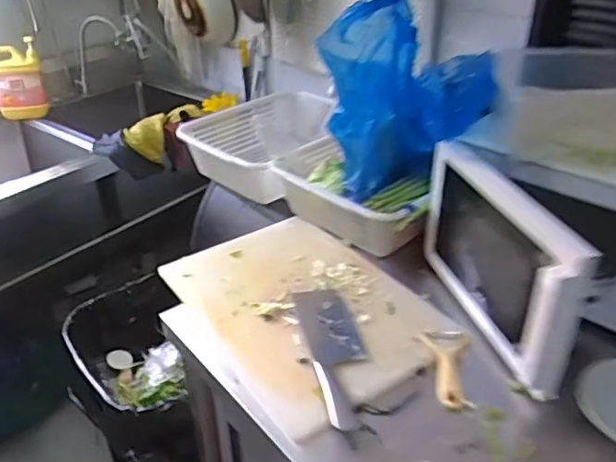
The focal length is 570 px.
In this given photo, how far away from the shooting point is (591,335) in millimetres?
964

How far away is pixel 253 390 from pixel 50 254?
1.078 m

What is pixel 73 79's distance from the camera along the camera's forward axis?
206.0cm

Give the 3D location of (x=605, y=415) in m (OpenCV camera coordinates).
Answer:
(0.370, 0.231, 0.749)

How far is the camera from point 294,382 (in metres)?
0.859

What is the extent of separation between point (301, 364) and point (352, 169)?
42.3 centimetres

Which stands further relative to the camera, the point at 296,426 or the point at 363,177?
the point at 363,177

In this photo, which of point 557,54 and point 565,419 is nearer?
point 565,419

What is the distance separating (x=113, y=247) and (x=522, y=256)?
6.171 feet

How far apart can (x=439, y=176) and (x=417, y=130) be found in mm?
136

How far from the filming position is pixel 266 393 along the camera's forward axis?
2.774 ft

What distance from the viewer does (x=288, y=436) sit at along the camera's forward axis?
0.784m

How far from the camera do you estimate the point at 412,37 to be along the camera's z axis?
3.274 ft

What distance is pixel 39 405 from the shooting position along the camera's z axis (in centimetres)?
169.7

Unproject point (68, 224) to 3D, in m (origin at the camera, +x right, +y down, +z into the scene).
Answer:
(-0.725, -0.019, 1.672)

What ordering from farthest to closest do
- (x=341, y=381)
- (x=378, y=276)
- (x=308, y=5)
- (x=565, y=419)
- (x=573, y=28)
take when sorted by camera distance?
(x=308, y=5)
(x=573, y=28)
(x=378, y=276)
(x=341, y=381)
(x=565, y=419)

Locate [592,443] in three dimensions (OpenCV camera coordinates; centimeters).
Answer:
(35.2, 26.4, 74.6)

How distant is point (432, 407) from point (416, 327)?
0.505ft

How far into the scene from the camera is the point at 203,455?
1171 millimetres

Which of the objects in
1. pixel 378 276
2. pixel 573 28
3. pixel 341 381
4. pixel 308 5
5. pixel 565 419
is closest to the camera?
pixel 565 419

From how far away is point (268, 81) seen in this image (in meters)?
1.899

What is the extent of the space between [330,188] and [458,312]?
0.339 meters

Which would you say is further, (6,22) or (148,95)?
(148,95)
